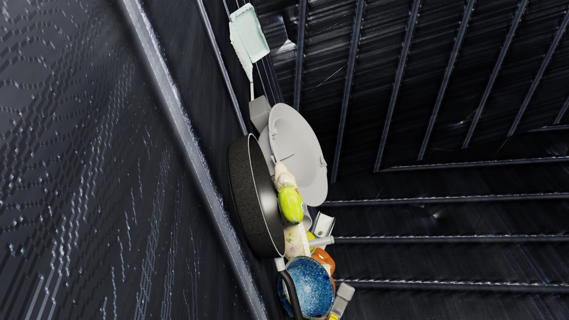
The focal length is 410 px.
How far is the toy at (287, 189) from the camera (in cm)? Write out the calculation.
Edge pixels: (278, 161), (297, 224)
True size ≈ 12.0 cm
Size in pixels = √((297 − 278)² + (224 − 161)²) = 66 px
Depth = focal length × true size ÷ size in pixels = 410 × 12.0 ÷ 66 = 74.5 cm
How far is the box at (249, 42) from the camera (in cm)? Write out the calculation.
Edge pixels: (229, 18), (252, 80)
True size ≈ 18.0 cm
Size in pixels = √((252 − 229)² + (80 − 18)²) = 66 px
Depth = focal length × true size ÷ size in pixels = 410 × 18.0 ÷ 66 = 111.8 cm
